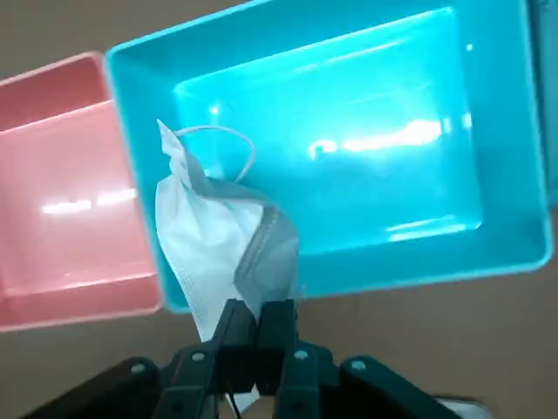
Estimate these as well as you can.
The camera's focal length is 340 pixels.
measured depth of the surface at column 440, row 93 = 33 cm
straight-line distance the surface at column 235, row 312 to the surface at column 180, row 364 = 4 cm
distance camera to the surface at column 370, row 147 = 35 cm
